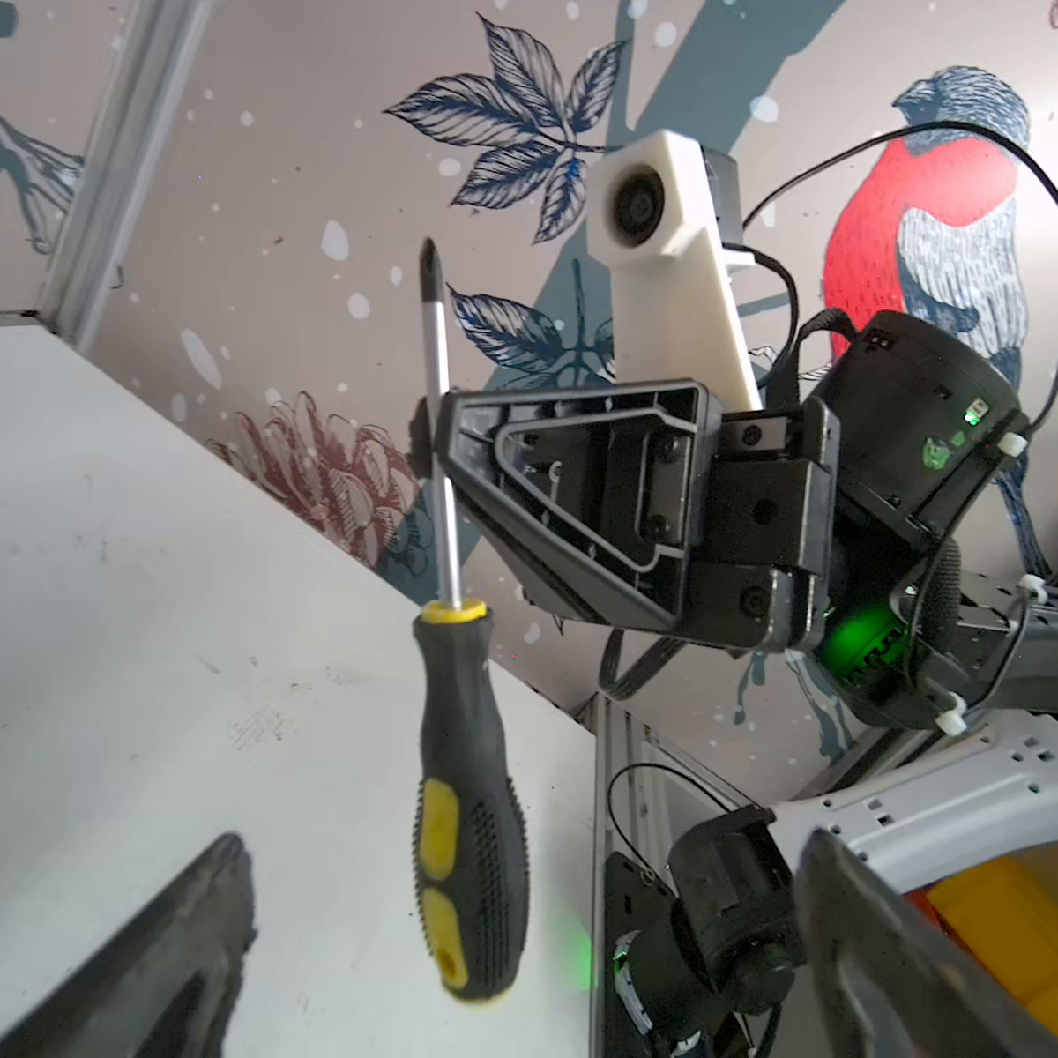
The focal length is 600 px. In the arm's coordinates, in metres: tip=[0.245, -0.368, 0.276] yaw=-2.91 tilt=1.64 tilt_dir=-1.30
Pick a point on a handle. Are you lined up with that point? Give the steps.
Handle: pixel (467, 835)
Going straight down, the gripper lands: below the picture
Gap right in the picture ≈ 0.004 m
Gap up in the picture ≈ 0.024 m
Picture right, in the arm's axes = (cos(yaw), sin(yaw)) = (cos(-2.91), sin(-2.91)) = (-0.973, -0.230)
Picture up, in the arm's axes = (-sin(yaw), cos(yaw)) = (0.230, -0.973)
Move = gap right × picture right + gap up × picture up = 0.004 × (-0.973, -0.230) + 0.024 × (0.230, -0.973) = (0.002, -0.024) m
Goal = tip + move = (0.245, -0.368) + (0.002, -0.024) = (0.247, -0.392) m
Distance to move = √(0.002² + (-0.024)²) = 0.024 m
Lined up (within 0.02 m)? 0.024 ≥ 0.02, so no
